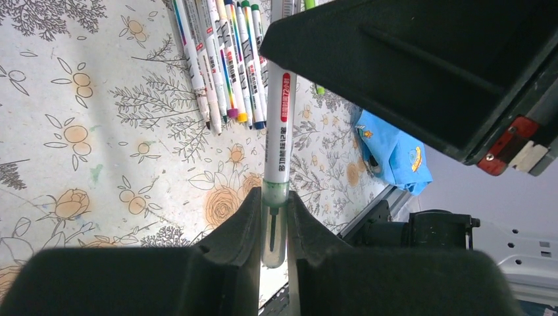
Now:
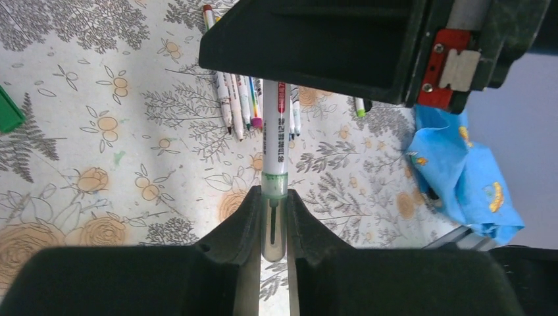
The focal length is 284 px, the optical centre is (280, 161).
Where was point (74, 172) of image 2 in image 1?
[48, 198]
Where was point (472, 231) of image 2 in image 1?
[396, 187]
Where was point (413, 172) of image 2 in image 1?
[359, 143]
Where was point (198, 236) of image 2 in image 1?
[189, 240]
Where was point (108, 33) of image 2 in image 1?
[52, 10]
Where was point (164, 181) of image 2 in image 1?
[149, 190]
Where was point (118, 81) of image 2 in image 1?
[78, 78]
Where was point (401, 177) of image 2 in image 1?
[350, 149]
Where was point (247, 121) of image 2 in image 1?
[223, 113]
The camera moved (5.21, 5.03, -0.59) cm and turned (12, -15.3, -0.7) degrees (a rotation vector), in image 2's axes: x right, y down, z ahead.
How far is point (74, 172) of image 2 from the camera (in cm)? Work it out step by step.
Same point in image 1: (48, 198)
Lens distortion: small
With the camera's turn undone = (48, 198) rotated by (-12, 15.3, 0.7) degrees = (146, 248)
Shift in y = 248 - 172 = 76 px
Pixels from centre = 248 - 161 = 87 px
Depth = (focal length · move down - pixels from centre · move ahead) / shift = (284 · 5.03 - 87 · (-0.59)) / 76 = (1428.52 - (-51.33)) / 76 = 1479.85 / 76 = 19.5 cm
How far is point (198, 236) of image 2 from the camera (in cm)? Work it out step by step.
Same point in image 1: (189, 240)
Lens distortion: small
With the camera's turn undone = (189, 240) rotated by (-12, 15.3, 0.7) degrees = (263, 303)
Shift in y = 303 - 236 = 67 px
Pixels from centre = 303 - 161 = 142 px
Depth = (focal length · move down - pixels from centre · move ahead) / shift = (284 · 5.03 - 142 · (-0.59)) / 67 = (1428.52 - (-83.78)) / 67 = 1512.3 / 67 = 22.6 cm
